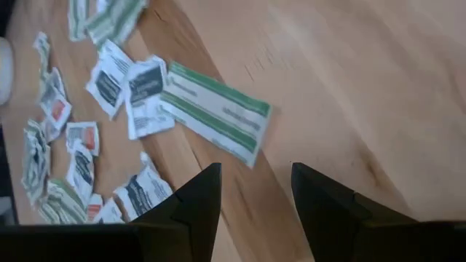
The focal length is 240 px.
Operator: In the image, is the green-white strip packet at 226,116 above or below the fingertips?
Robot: Above.
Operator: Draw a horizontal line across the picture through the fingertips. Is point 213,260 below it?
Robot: Yes.
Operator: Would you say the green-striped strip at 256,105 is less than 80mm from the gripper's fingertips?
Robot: Yes.
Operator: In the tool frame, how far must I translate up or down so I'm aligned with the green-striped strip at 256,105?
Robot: Up 24mm.
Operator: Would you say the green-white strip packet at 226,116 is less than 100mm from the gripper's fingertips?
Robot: Yes.
